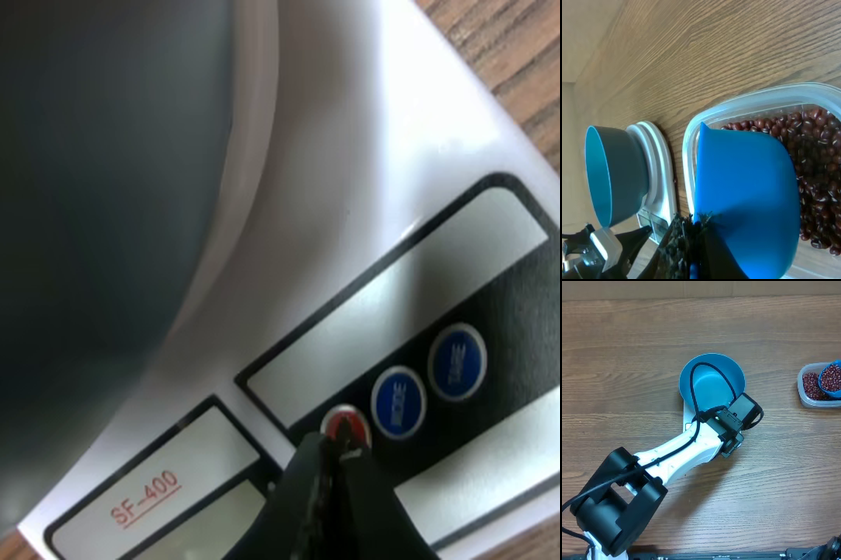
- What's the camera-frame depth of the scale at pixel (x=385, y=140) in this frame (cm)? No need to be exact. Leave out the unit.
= 9
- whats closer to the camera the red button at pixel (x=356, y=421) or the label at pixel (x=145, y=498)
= red button
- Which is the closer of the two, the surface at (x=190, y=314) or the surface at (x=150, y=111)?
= surface at (x=150, y=111)
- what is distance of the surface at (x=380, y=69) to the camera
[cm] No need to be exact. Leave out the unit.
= 9
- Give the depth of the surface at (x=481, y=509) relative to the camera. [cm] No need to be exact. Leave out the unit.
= 10
